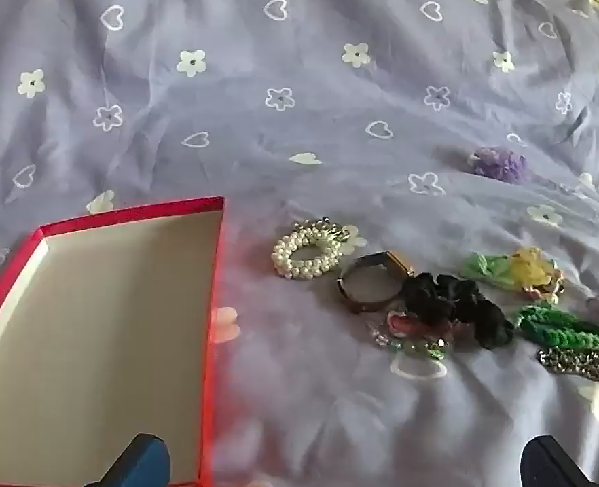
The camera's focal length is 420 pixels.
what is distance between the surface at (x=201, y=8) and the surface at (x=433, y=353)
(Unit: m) Approx. 0.56 m.
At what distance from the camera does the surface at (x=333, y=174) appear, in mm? Approx. 461 mm.
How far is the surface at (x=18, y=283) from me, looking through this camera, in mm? Approx. 333 mm.
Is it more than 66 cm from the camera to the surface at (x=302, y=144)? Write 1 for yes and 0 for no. 0
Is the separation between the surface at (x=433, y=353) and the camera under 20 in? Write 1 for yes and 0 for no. 1
